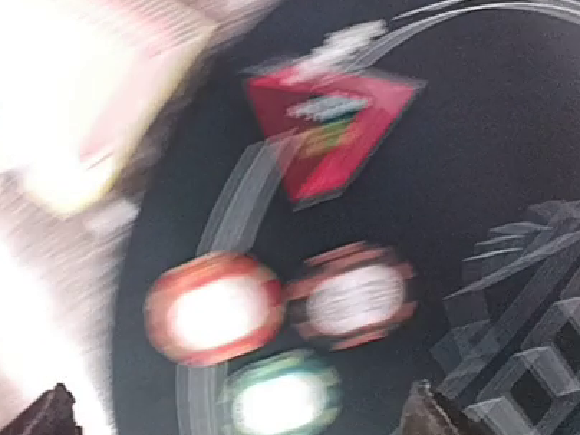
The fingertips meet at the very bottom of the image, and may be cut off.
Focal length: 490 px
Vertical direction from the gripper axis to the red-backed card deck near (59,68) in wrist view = up
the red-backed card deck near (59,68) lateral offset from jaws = left: 0.077 m
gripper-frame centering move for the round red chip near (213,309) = left: 0.011 m / down: 0.047 m
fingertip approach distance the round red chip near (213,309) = 0.089 m
